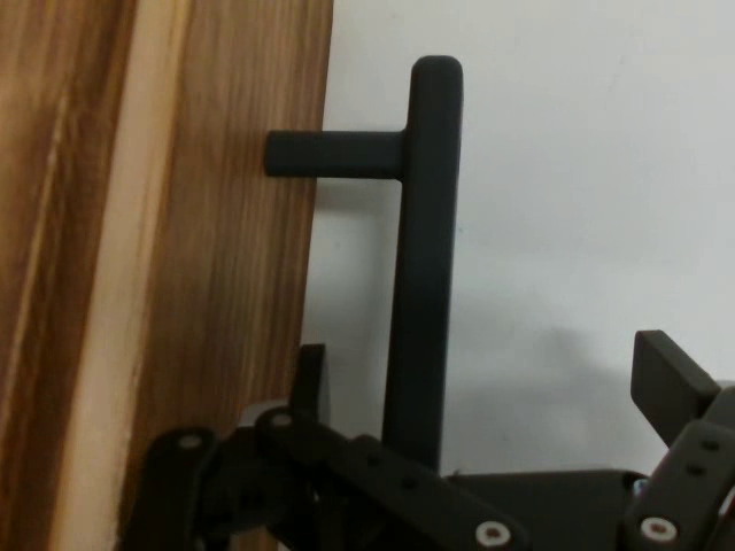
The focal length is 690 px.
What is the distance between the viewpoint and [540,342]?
0.723 feet

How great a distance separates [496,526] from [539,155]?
165 mm

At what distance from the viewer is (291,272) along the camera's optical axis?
218mm

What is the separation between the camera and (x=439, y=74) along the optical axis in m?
0.20

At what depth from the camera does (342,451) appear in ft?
0.39

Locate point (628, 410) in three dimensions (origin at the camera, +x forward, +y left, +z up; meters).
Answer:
(0.211, -0.078, -0.041)

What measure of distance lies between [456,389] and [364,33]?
136 mm

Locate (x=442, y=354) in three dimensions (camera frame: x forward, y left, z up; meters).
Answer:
(0.185, -0.020, -0.021)

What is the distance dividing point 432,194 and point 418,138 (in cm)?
1.7

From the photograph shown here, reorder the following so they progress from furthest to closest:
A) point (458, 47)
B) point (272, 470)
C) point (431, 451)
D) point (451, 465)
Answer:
point (458, 47), point (451, 465), point (431, 451), point (272, 470)

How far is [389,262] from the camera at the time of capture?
23.8cm

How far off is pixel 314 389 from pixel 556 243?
109 millimetres

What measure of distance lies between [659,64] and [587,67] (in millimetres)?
23

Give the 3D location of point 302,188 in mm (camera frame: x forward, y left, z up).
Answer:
(229, 22, 28)

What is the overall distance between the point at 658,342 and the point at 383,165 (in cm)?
8.5

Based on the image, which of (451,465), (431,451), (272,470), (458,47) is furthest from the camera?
(458,47)

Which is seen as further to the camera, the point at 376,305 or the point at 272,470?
the point at 376,305

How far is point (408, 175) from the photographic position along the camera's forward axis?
194 mm

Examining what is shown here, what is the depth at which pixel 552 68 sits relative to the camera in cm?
24.2

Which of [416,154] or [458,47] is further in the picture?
[458,47]

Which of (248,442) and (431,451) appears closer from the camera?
(248,442)

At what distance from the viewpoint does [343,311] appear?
0.777 ft

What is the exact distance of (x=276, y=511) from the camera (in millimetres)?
126
